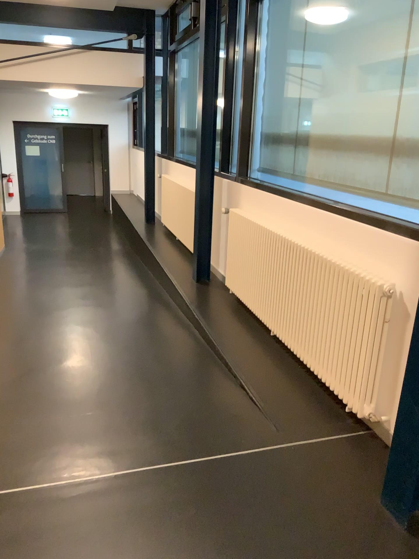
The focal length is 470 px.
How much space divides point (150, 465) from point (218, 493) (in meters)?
0.36

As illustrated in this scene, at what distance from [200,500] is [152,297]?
3078 millimetres

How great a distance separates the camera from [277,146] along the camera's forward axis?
3.98 m

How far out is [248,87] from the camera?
417cm

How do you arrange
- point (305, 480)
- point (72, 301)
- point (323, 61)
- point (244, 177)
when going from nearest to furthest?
point (305, 480) < point (323, 61) < point (244, 177) < point (72, 301)

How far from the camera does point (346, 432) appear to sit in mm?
2492

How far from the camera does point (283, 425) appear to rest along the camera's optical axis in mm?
2533

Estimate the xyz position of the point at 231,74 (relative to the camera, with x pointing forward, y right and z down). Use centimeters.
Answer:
(427, 21, -182)

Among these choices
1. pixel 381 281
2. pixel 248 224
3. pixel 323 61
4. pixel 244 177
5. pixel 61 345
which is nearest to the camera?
pixel 381 281

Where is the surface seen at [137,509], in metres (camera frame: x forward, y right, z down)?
(1.93, -0.30, 0.98)

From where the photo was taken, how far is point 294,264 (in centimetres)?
307

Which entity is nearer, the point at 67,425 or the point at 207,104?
the point at 67,425

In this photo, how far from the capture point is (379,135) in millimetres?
2680

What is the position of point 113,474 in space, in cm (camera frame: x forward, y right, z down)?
(212, -43, 91)

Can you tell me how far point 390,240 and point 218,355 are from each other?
5.15ft

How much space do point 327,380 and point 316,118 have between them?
1.85 m

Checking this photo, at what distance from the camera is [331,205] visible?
9.60 feet

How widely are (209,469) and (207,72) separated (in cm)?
357

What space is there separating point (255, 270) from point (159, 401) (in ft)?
4.65

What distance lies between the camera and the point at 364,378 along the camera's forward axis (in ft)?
8.02

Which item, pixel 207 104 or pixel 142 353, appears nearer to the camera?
pixel 142 353

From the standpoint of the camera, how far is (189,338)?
12.6ft

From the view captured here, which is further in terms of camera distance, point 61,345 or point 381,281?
point 61,345
